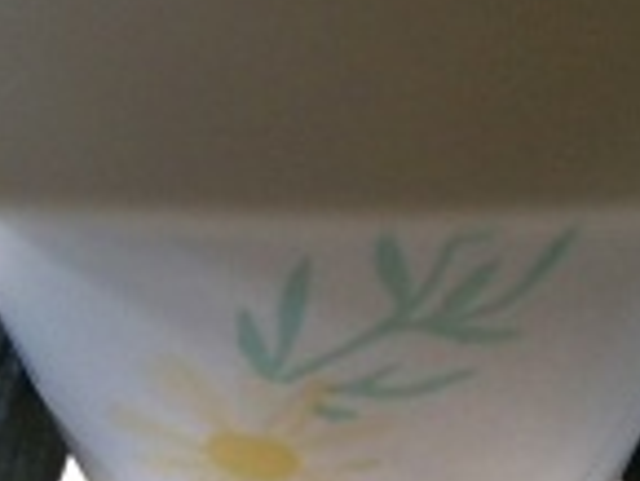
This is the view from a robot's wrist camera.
### What's the depth of the bottom paper cup near (333, 447) in this frame?
around 65 mm

### What's the depth of the surface at (297, 434) in this frame?
around 64 mm

### What's the depth of the surface at (19, 165) in this frame?
around 49 mm

### What's the depth of the surface at (86, 328) in this frame?
around 62 mm

### What's the depth of the surface at (637, 364) in this frame?
around 68 mm

### What's the depth of the surface at (293, 417) in this frame?
around 63 mm

